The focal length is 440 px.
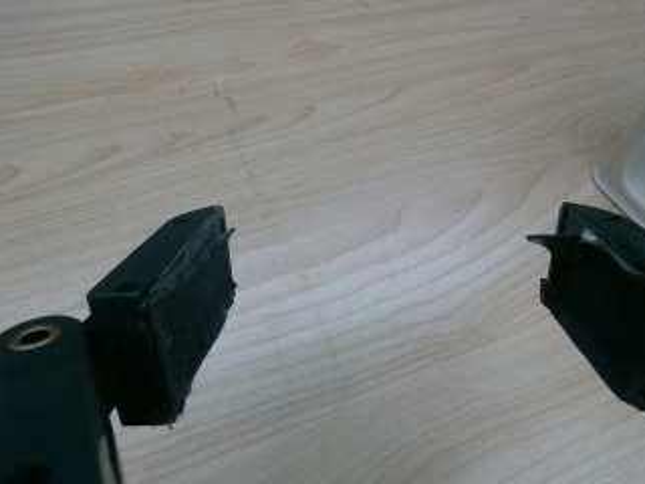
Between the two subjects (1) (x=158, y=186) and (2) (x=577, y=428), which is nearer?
(2) (x=577, y=428)

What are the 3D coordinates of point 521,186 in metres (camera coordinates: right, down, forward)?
(0.119, -0.033, 0.251)

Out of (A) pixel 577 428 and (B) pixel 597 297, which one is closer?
(B) pixel 597 297

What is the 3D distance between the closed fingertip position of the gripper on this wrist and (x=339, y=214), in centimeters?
12.8

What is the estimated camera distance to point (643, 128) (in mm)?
220

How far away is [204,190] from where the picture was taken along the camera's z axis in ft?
0.793

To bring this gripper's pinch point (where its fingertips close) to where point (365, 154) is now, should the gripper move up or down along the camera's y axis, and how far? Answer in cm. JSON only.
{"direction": "up", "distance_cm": 4.8}

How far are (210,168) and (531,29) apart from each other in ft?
0.990

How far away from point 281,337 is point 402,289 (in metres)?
0.061

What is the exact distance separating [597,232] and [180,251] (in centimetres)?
8.4

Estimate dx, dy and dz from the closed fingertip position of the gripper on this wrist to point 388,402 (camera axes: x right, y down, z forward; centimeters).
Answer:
(1.3, 7.0, 7.1)

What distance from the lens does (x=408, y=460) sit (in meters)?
0.165

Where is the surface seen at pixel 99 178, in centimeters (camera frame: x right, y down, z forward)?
(-11.8, -3.4, 24.4)

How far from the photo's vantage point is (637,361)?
2.90 inches

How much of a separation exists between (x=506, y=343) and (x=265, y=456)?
114 mm

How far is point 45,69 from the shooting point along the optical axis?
0.976 ft

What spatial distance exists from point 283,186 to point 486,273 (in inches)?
4.66

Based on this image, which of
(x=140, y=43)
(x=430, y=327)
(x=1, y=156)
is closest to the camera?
(x=430, y=327)

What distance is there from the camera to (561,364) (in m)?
0.188

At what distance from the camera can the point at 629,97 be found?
310mm

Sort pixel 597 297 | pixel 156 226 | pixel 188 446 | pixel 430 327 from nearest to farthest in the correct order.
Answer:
pixel 597 297, pixel 188 446, pixel 430 327, pixel 156 226

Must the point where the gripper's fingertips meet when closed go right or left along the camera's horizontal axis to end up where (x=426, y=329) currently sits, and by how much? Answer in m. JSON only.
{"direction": "right", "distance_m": 0.033}

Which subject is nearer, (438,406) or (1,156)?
(438,406)

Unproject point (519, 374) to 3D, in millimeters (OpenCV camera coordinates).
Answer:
(86, 58, 185)

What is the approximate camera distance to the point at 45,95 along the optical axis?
0.283 m

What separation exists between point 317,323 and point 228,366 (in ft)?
0.136

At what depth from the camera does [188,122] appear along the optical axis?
0.897ft
